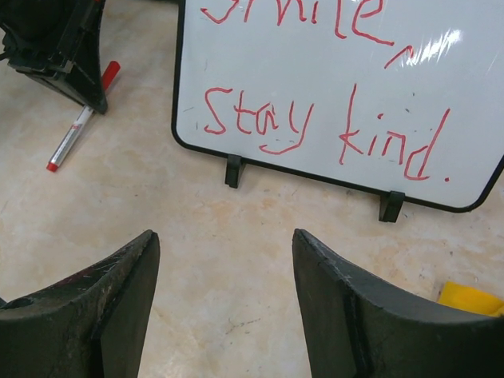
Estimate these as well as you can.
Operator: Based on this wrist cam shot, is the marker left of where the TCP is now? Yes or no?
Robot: Yes.
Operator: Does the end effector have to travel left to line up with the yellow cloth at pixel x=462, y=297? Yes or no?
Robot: No.
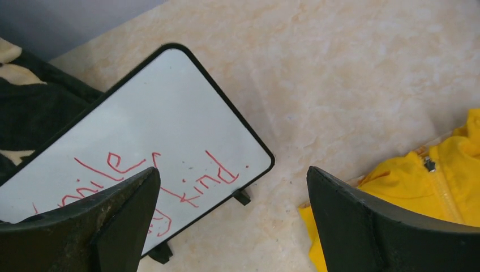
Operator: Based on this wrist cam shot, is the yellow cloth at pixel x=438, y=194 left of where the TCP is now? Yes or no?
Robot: No.
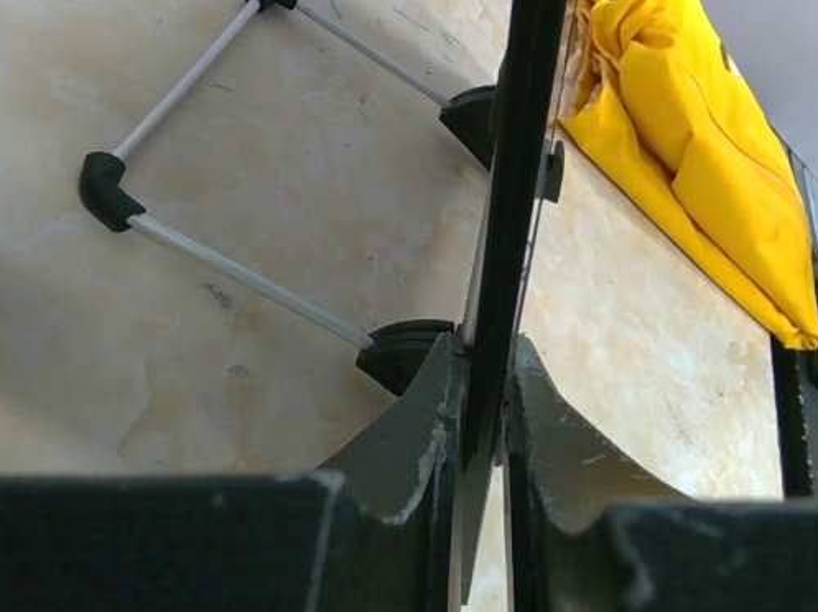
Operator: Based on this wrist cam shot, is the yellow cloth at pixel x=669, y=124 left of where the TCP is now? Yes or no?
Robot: No.
